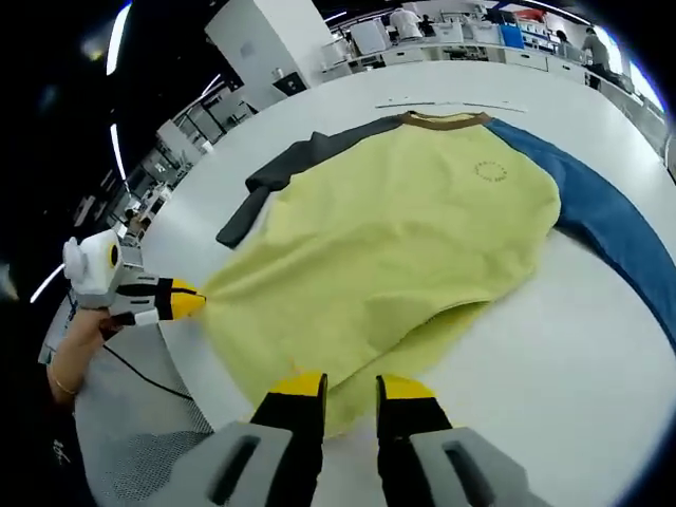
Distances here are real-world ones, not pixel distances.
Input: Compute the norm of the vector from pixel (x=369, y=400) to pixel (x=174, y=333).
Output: Approximately 307 millimetres
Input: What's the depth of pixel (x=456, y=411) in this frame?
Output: Approximately 99 millimetres
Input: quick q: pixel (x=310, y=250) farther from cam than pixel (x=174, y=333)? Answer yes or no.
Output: No
